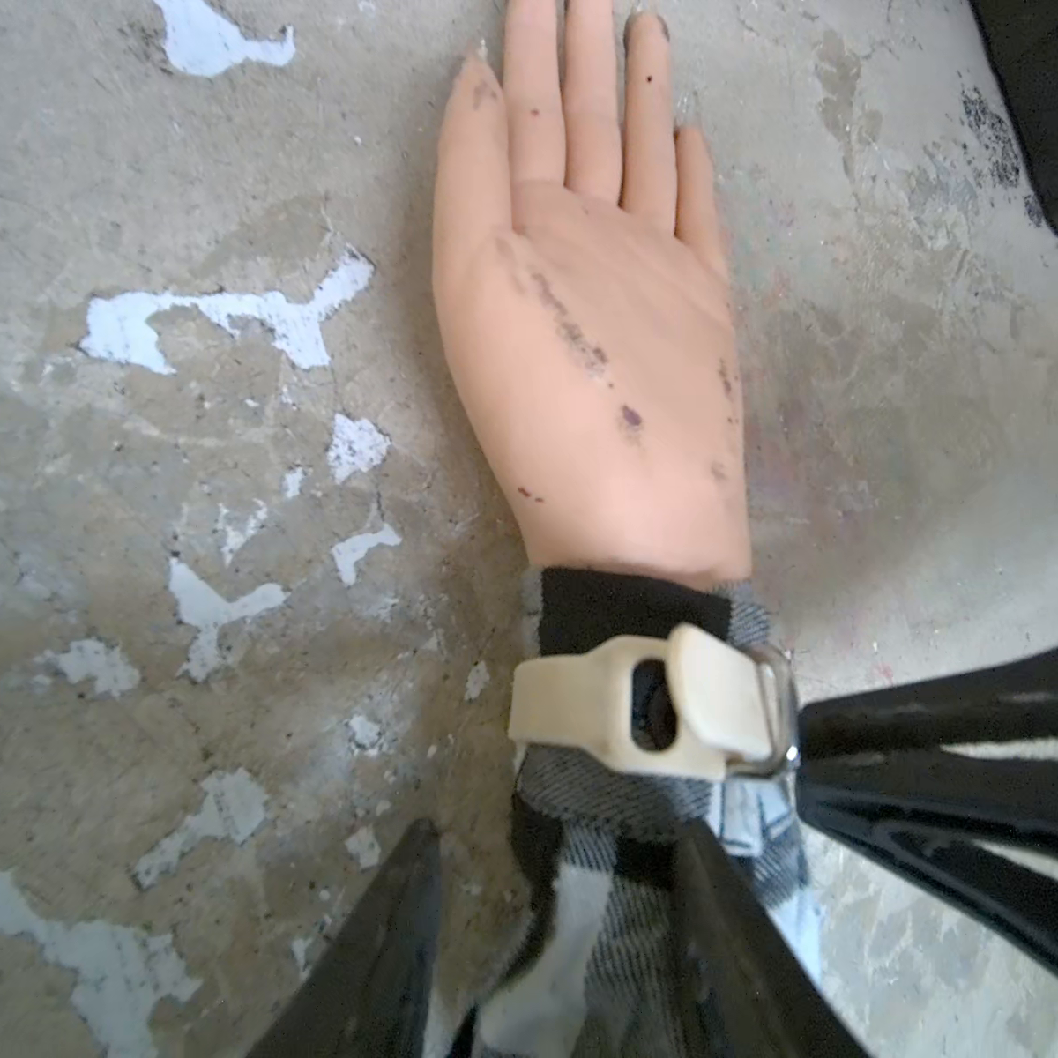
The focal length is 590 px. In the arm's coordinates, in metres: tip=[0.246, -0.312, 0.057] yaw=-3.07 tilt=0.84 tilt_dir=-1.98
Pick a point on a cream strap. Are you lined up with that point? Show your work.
Cream strap: at (730, 689)
Going straight down, the gripper lands at: (560, 854)
Error right in the picture ≈ 0.025 m
Error up in the picture ≈ 0.024 m
Picture right, in the arm's axes = (cos(yaw), sin(yaw)) = (cos(-3.07), sin(-3.07)) = (-0.997, -0.072)
Picture up, in the arm's axes = (-sin(yaw), cos(yaw)) = (0.072, -0.997)
Move = error right * picture right + error up * picture up = 0.025 * (-0.997, -0.072) + 0.024 * (0.072, -0.997) = (-0.023, -0.026) m
Goal = tip + move = (0.246, -0.312) + (-0.023, -0.026) = (0.223, -0.338) m
Distance to move = sqrt((-0.023)^2 + (-0.026)^2) = 0.035 m
Lined up (within 0.02 m)? 0.035 >= 0.02, so no
